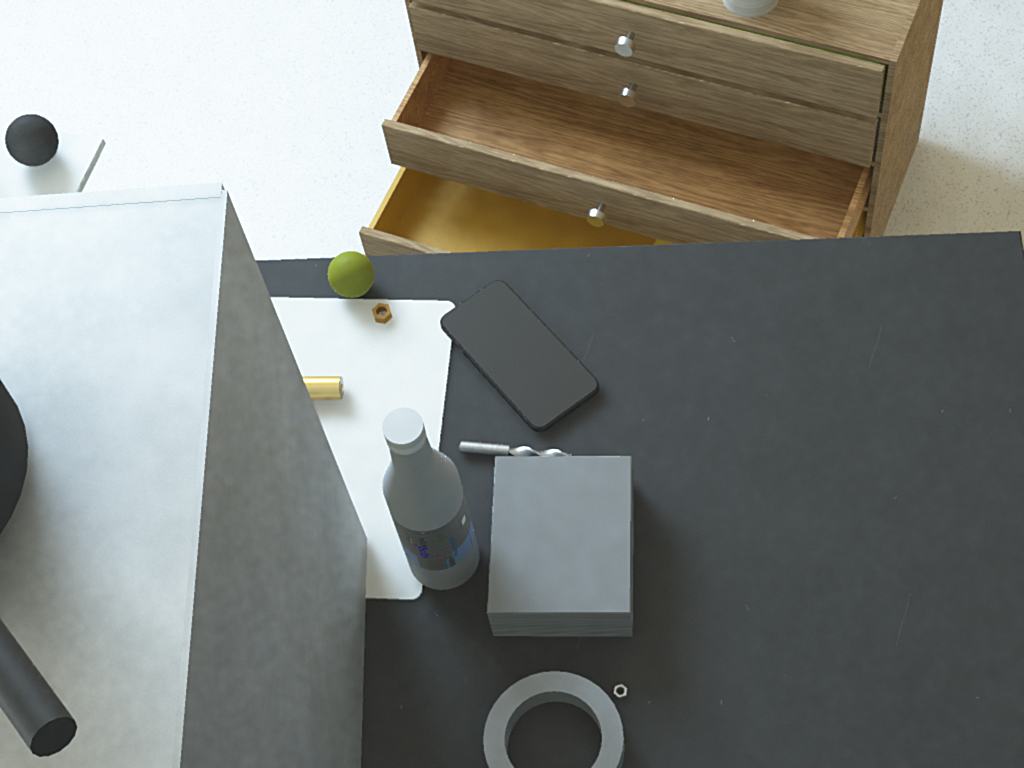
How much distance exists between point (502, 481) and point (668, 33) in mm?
928

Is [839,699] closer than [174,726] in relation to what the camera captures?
No

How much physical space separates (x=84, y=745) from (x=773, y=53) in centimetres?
148.0

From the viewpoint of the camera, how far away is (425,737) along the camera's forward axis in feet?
4.44

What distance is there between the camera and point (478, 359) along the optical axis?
151.3 centimetres

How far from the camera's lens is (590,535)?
137.3 centimetres

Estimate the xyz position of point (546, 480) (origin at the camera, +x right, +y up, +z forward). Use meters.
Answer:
(0.028, -0.079, 1.401)

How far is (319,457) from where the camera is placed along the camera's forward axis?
1.25 meters

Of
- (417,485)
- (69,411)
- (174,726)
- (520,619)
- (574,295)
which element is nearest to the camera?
(174,726)

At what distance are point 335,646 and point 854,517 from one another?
44.8cm

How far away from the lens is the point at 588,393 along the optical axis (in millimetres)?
1485

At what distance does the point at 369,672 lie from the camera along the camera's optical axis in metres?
1.39

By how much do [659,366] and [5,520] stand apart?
2.359 ft

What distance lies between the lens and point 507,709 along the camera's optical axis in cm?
133.4

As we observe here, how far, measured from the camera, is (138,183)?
8.901 ft

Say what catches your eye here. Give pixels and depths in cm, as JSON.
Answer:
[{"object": "box", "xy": [562, 546], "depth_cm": 137.0}, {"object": "bottle", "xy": [427, 505], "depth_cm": 128.7}]

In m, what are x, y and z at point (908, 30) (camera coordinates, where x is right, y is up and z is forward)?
(0.480, 0.428, 2.063)

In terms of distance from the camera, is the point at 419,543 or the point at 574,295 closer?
the point at 419,543
